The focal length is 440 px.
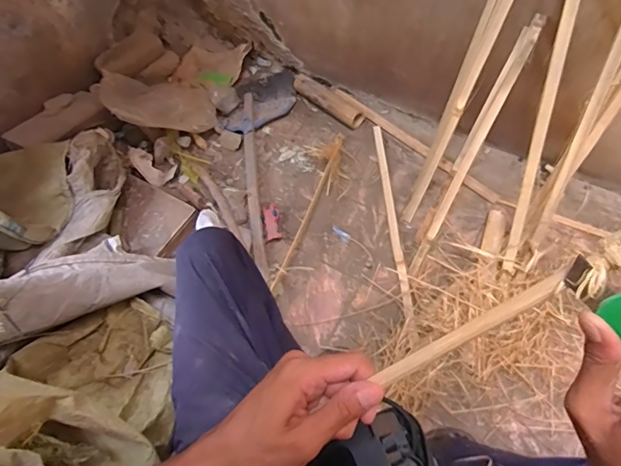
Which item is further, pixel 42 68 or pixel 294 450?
pixel 42 68

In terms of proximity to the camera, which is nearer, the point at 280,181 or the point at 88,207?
the point at 88,207

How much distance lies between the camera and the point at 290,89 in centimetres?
138.4

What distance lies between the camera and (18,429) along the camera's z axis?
18.49 inches

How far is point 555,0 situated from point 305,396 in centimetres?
92.6

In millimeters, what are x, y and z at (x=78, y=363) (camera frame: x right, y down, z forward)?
(-466, 262, 904)

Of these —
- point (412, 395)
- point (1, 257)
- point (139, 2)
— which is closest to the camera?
point (412, 395)

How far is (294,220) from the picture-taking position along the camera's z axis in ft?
3.912

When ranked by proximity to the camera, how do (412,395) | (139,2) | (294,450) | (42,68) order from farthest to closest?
(139,2), (42,68), (412,395), (294,450)

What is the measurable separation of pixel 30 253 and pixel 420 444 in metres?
0.999

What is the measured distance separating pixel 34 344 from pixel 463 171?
0.967 metres

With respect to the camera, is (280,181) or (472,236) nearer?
(472,236)

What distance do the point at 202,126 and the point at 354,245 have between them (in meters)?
0.576

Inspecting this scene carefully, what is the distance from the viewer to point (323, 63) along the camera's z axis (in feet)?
4.370

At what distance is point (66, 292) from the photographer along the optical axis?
840 mm

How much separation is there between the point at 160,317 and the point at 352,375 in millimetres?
696

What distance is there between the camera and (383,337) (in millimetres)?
989

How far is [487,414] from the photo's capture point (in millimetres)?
920

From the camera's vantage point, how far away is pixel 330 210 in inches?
46.89

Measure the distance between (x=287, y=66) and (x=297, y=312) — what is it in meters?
0.811

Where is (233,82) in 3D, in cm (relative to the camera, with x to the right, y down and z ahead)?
(-24.9, -48.7, 141.6)

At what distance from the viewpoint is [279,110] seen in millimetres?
1357

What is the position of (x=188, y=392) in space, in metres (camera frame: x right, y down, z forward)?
(-0.182, 0.238, 0.675)
